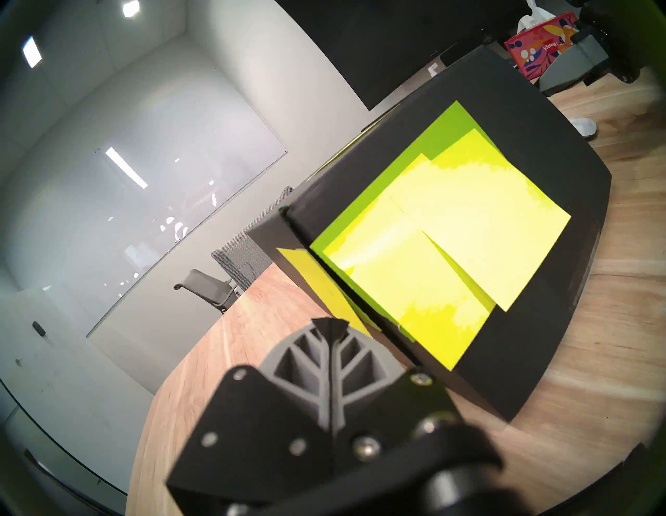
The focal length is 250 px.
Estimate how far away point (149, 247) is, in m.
2.220
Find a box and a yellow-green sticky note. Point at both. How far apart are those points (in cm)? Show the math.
Box: at (510, 353), depth ≈ 11.2 cm
Yellow-green sticky note: at (491, 219), depth ≈ 11.9 cm
Offset in the image plane ≈ 6.6 cm
Depth offset = 11.9 - 11.2 = 0.7 cm
Distance = sqrt(offset in the image plane^2 + depth offset^2) = sqrt(6.6^2 + 0.7^2) = 6.6 cm
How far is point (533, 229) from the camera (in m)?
0.118
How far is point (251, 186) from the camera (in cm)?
261.5
